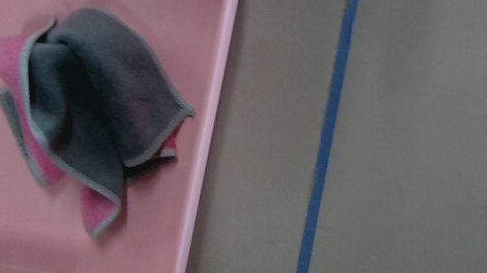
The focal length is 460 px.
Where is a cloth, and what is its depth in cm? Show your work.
Position in the image: (94, 111)
Edge pixels: (19, 35), (149, 170)
Apparent size = √((149 − 19)² + (170 − 35)²) = 187 px
Actual size ≈ 13.4 cm
Depth = focal length × actual size / apparent size = 460 × 13.4 / 187 = 33.0 cm
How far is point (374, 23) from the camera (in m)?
0.38
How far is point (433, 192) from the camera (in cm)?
38.9
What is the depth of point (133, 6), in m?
0.36
